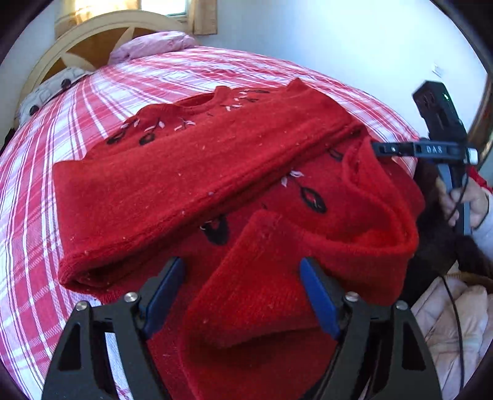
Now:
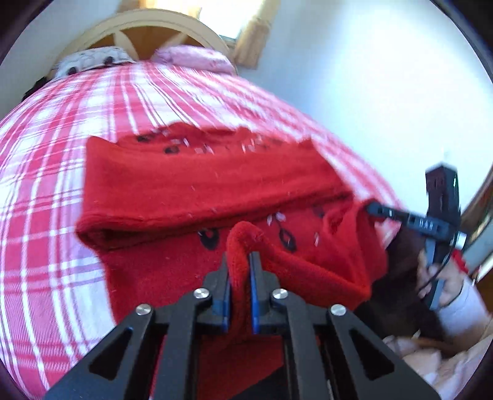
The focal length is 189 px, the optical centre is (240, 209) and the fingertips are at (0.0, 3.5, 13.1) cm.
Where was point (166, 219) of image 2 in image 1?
[155, 228]
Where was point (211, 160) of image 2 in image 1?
[194, 133]
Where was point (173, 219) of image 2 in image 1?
[165, 225]
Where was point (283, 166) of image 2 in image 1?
[280, 115]
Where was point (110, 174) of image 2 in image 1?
[82, 198]
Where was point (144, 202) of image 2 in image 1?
[126, 215]
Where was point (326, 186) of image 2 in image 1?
[335, 124]
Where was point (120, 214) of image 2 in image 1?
[101, 242]
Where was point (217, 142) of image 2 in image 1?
[196, 111]
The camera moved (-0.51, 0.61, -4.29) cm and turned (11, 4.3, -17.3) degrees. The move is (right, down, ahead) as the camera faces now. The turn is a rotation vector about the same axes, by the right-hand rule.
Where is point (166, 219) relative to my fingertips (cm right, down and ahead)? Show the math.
In image 1: (155, 228)
Lens distortion: small
With the camera's turn undone = (155, 228) rotated by (-11, -4.3, 17.3) degrees = (127, 236)
Parallax in x = 127 - 166 = -39 px
Pixels from centre = 127 - 240 = -113 px
Depth = (focal length * move right - pixels from centre * move ahead) / parallax = (189 * (-0.51) - (-113) * (-4.29)) / (-39) = (-96.39 - 484.77) / (-39) = -581.16 / (-39) = 14.9 cm
Right of the camera ≈ -6.2 cm
Down from the camera ≈ 0.8 cm
Offset = (right, down, depth) - fingertips = (-6.2, 0.8, 14.9) - (0.0, 3.5, 13.1) = (-6.2, -2.7, 1.8) cm
Would the fingertips close on that exact spot? no
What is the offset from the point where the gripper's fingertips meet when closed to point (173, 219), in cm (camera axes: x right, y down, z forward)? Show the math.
In image 1: (165, 225)
Lens distortion: small
With the camera's turn undone = (165, 225) rotated by (-11, -4.3, 17.3) degrees = (139, 236)
Parallax in x = 139 - 173 = -34 px
Pixels from centre = 139 - 240 = -101 px
Depth = (focal length * move right - pixels from centre * move ahead) / parallax = (189 * (-0.51) - (-101) * (-4.29)) / (-34) = (-96.39 - 433.29) / (-34) = -529.68 / (-34) = 15.6 cm
Right of the camera ≈ -5.8 cm
Down from the camera ≈ 0.9 cm
Offset = (right, down, depth) - fingertips = (-5.8, 0.9, 15.6) - (0.0, 3.5, 13.1) = (-5.8, -2.6, 2.5) cm
Would the fingertips close on that exact spot? no
